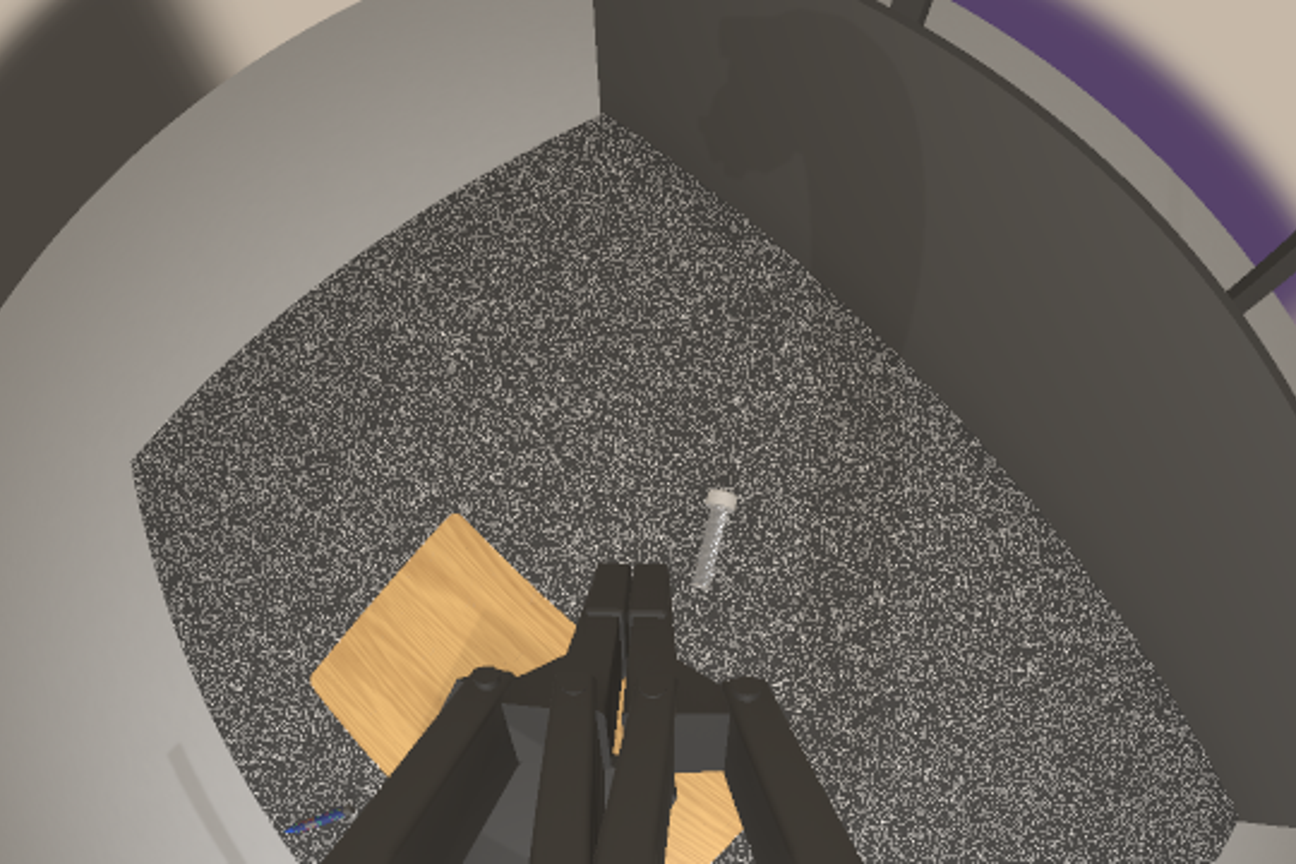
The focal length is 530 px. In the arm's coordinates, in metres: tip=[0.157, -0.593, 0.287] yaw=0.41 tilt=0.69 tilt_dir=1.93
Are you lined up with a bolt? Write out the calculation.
Bolt: at (714, 536)
Going straight down, the gripper lands at: (649, 620)
Error right in the picture ≈ 0.051 m
Error up in the picture ≈ 0.067 m
Picture right, in the arm's axes = (cos(yaw), sin(yaw)) = (cos(0.41), sin(0.41)) = (0.917, 0.399)
Picture up, in the arm's axes = (-sin(yaw), cos(yaw)) = (-0.399, 0.917)
Move = error right · picture right + error up · picture up = 0.051 · (0.917, 0.399) + 0.067 · (-0.399, 0.917) = (0.020, 0.082) m
New position = tip + move = (0.157, -0.593) + (0.020, 0.082) = (0.177, -0.511) m
Length of the move = √(0.020² + 0.082²) = 0.084 m
Lined up (within 0.02 m)? 0.084 ≥ 0.02, so no
